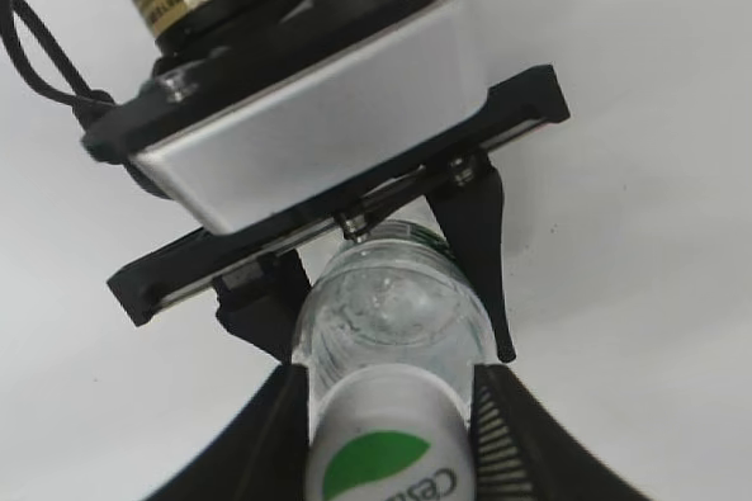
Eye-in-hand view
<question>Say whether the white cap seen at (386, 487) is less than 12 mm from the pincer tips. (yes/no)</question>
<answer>no</answer>
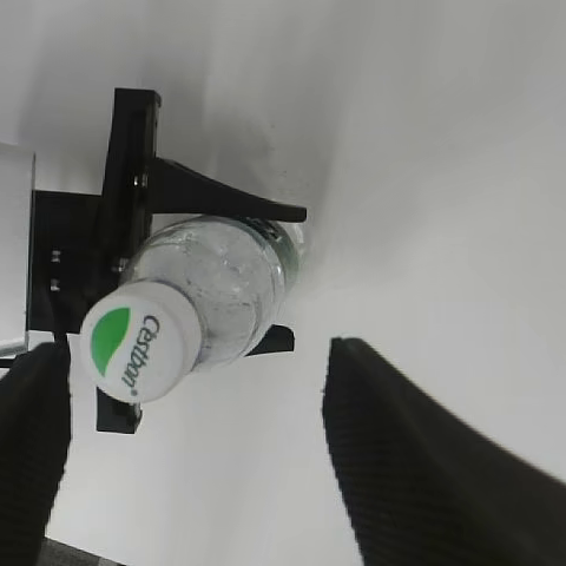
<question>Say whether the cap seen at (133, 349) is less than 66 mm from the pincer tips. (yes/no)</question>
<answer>yes</answer>
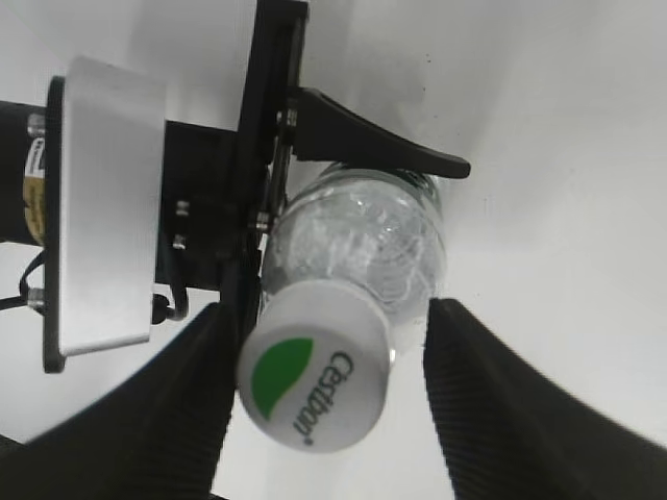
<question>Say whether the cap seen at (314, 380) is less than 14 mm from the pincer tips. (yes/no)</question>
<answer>no</answer>
